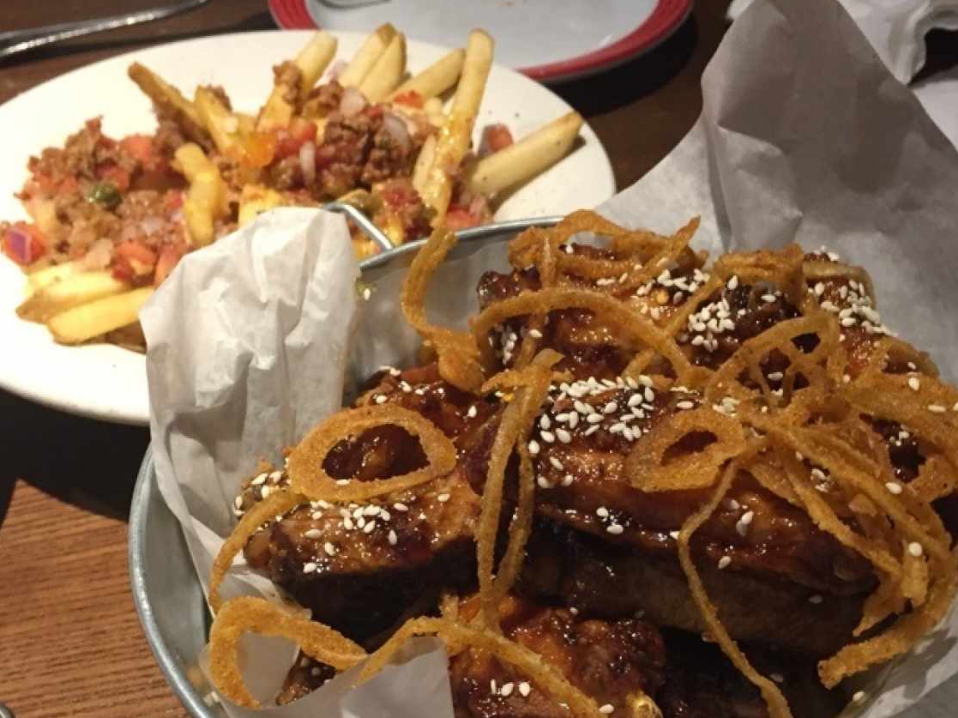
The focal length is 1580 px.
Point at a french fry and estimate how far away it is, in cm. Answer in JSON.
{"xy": [458, 123], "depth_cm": 54.9}
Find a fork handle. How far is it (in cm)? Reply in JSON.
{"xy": [75, 29], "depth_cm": 66.1}
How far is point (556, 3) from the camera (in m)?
0.684
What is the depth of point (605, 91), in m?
0.639
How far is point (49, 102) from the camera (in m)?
0.582
